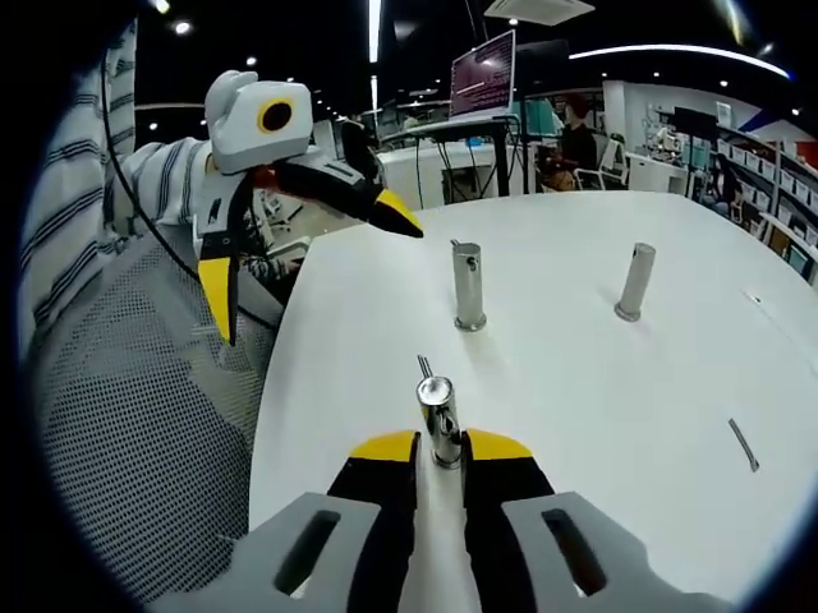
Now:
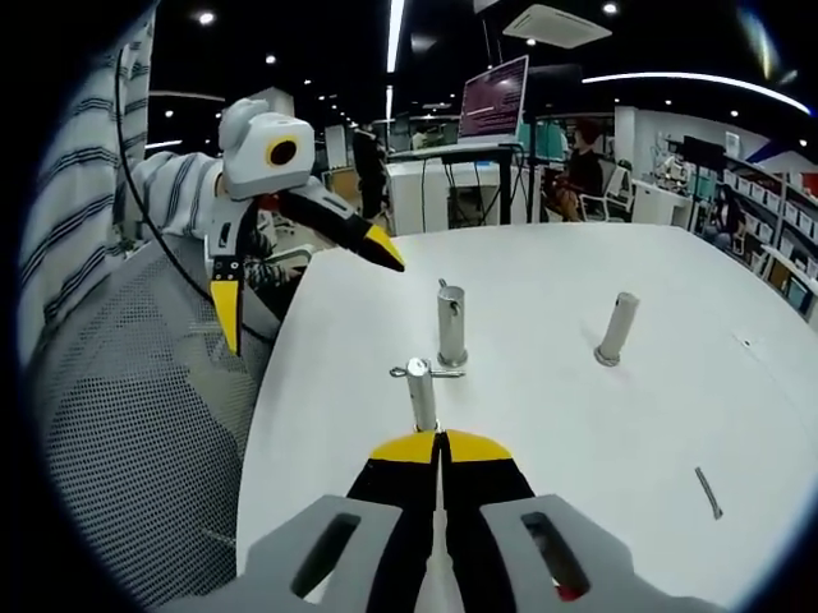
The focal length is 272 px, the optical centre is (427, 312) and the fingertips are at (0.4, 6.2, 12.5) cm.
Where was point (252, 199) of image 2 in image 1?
[245, 173]
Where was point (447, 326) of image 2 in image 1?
[465, 283]
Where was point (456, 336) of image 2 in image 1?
[475, 295]
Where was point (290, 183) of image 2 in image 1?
[287, 152]
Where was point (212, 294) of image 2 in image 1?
[200, 274]
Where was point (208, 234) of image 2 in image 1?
[198, 213]
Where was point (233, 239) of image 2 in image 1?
[224, 215]
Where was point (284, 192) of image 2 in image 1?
[281, 163]
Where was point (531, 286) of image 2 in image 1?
[541, 250]
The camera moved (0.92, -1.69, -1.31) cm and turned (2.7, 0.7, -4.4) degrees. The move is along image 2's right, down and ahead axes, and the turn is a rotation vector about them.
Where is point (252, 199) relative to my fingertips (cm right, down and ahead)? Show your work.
Same point in image 1: (245, 173)
Lens distortion: too large to triangulate
Depth ≈ 17.0 cm
Right of the camera ≈ -14.0 cm
Down from the camera ≈ -9.0 cm
From the fingertips = (right, down, depth) − fingertips = (-14.0, -9.0, 17.0) − (0.4, 6.2, 12.5) = (-14.4, -15.2, 4.5) cm
Between the fingers? no
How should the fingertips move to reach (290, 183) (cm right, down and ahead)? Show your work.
Same point in image 1: (287, 152)
Lens distortion: too large to triangulate
Depth ≈ 19.0 cm
Right of the camera ≈ -11.6 cm
Down from the camera ≈ -11.0 cm
From the fingertips = (right, down, depth) − fingertips = (-11.6, -11.0, 19.0) − (0.4, 6.2, 12.5) = (-12.0, -17.2, 6.5) cm
Between the fingers? no
